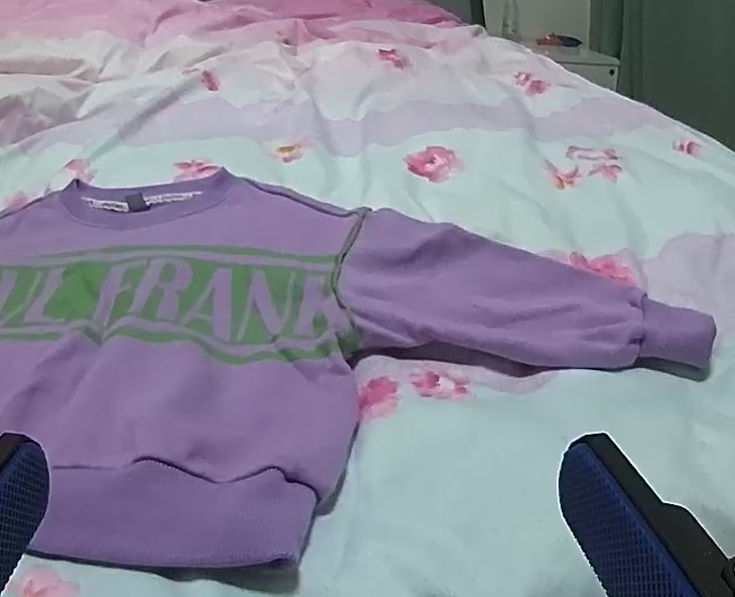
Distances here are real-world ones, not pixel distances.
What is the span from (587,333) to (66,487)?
1.100ft

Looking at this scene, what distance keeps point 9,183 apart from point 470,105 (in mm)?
574

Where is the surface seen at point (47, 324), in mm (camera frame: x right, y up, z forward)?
(-219, -21, 390)

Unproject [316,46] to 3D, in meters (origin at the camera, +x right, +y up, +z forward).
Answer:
(-0.081, 0.423, 0.988)

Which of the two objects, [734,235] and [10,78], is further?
[10,78]

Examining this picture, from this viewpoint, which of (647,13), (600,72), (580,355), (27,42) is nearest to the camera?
(580,355)

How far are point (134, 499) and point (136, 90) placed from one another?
1.864ft

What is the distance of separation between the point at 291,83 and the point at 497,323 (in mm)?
520

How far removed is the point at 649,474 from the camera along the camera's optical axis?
0.904ft

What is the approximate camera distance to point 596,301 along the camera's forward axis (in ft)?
1.461

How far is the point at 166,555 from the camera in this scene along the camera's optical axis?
232mm

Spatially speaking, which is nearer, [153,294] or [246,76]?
[153,294]

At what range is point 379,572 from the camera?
24.1 cm

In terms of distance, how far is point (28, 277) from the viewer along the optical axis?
0.437m

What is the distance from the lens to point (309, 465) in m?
0.288

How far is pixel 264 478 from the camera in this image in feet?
0.884

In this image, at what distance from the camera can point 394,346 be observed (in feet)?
1.329

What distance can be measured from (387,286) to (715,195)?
0.372 metres

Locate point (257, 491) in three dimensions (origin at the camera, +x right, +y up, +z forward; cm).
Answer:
(-4.7, -8.6, 26.3)

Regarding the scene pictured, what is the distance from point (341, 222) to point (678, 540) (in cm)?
45.3

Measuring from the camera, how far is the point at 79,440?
296 millimetres

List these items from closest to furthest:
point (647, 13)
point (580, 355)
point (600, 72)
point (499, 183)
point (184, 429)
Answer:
point (184, 429)
point (580, 355)
point (499, 183)
point (647, 13)
point (600, 72)

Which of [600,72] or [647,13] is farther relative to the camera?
[600,72]
